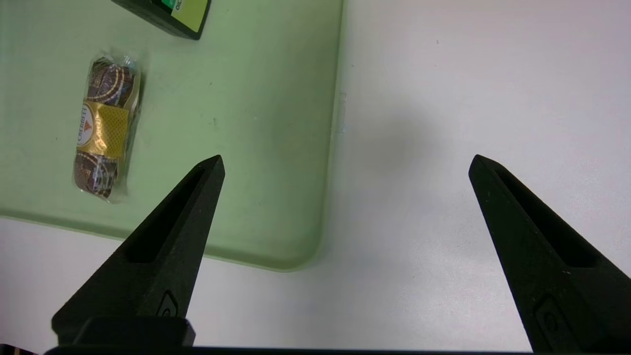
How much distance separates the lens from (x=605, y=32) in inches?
8.01

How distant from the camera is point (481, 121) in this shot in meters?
0.22

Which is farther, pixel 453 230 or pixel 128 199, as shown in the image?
pixel 128 199

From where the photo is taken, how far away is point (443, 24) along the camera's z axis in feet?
0.75

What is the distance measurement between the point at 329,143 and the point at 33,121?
319 mm

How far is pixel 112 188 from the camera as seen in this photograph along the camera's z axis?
279 millimetres

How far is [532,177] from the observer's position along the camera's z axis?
214 millimetres

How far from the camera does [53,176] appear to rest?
32.5cm

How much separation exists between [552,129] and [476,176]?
0.469 feet

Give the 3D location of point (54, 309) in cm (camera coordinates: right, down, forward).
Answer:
(-27.3, 13.5, 32.8)

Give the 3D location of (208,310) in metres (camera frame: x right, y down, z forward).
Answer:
(-0.097, 0.115, 0.280)

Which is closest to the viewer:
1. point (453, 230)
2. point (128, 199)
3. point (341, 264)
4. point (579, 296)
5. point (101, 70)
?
point (579, 296)

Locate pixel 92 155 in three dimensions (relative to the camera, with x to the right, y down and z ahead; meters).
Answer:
(-0.191, -0.021, 0.268)

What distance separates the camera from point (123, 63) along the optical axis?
30.1 cm

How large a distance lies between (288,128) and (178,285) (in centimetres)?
19.1

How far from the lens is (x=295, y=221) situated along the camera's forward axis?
10.11 inches

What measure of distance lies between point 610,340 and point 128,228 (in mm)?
336

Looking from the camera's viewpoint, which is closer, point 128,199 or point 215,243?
point 215,243

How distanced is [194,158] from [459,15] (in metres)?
0.24

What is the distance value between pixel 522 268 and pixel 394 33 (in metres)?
0.20

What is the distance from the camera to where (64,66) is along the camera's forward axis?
12.62 inches

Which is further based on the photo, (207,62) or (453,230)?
(207,62)

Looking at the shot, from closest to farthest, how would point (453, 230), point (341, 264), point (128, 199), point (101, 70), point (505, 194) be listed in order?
point (505, 194) < point (453, 230) < point (341, 264) < point (101, 70) < point (128, 199)
